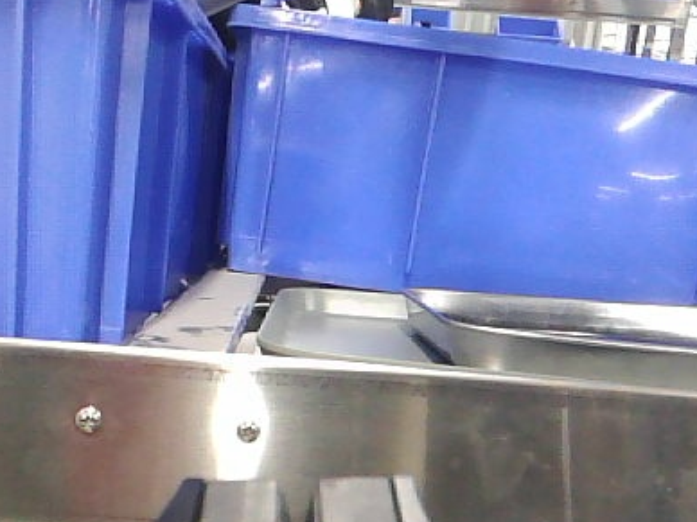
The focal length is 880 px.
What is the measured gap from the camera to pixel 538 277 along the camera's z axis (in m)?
0.60

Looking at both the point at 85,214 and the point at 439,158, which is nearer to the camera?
the point at 85,214

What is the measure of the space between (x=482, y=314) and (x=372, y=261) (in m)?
0.09

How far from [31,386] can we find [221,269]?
0.909ft

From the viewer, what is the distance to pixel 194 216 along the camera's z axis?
0.50 meters

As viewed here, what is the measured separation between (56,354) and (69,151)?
0.07 metres

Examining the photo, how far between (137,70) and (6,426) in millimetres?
139

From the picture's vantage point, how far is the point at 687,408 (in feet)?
1.05

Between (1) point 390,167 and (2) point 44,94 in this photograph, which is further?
(1) point 390,167

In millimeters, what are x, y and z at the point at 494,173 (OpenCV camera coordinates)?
(95, -57, 588)

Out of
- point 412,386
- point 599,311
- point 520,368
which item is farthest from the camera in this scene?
point 599,311

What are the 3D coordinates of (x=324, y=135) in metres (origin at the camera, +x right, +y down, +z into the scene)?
(-0.016, -0.081, 0.573)

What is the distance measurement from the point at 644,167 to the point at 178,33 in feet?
1.07

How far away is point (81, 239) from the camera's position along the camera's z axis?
0.32 meters

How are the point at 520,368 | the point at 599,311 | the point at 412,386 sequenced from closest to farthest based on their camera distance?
the point at 412,386 → the point at 520,368 → the point at 599,311

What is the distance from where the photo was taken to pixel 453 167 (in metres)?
0.59

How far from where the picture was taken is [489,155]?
585 millimetres

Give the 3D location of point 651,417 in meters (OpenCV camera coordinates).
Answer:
(0.106, 0.055, 0.320)

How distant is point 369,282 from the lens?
0.59 m

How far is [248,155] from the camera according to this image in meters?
0.57

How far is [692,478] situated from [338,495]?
0.25 m

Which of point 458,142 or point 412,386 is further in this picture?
point 458,142

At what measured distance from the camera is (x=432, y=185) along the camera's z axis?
58.9 centimetres
